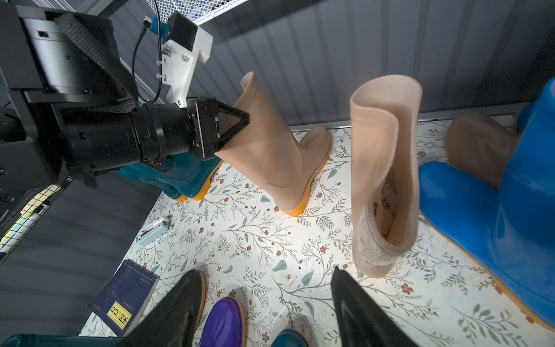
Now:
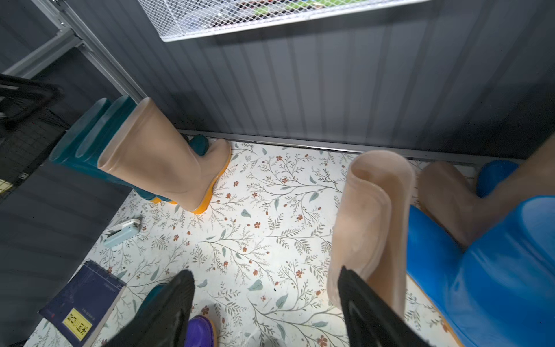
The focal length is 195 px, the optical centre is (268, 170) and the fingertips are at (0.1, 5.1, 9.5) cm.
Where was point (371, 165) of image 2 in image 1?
[374, 93]
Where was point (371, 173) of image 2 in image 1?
[375, 99]
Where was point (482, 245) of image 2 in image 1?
[519, 163]
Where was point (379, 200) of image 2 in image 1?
[385, 125]
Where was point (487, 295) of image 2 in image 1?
[534, 219]
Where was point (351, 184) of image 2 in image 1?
[356, 117]
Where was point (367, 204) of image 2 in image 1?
[374, 134]
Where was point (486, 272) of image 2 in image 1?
[525, 186]
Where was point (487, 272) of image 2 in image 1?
[526, 186]
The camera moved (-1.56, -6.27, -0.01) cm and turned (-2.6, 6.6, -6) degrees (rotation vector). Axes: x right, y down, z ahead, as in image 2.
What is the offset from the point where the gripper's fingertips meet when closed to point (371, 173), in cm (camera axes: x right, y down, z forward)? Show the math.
In image 1: (375, 99)
Lens distortion: small, but non-square pixels can throw off triangulation
Depth ≈ 20.5 cm
Right of the camera = (x - centre x) × depth / focal length = (371 - 268) × 20.5 / 195 = 10.8 cm
Down from the camera = (y - centre y) × depth / focal length = (173 - 170) × 20.5 / 195 = 0.3 cm
Offset = (right, down, depth) - fingertips = (10.8, 0.3, 20.5) - (0.1, 5.1, 9.5) = (10.7, -4.8, 11.0) cm
Would the fingertips close on that exact spot? no
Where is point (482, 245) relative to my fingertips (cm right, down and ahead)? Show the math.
In image 1: (519, 163)
Lens distortion: small, but non-square pixels can throw off triangulation
Depth ≈ 19.3 cm
Right of the camera ≈ 21.3 cm
Down from the camera ≈ 7.0 cm
Offset = (right, down, depth) - fingertips = (21.3, 7.0, 19.3) - (0.1, 5.1, 9.5) = (21.2, 1.9, 9.8) cm
Would the fingertips close on that exact spot? no
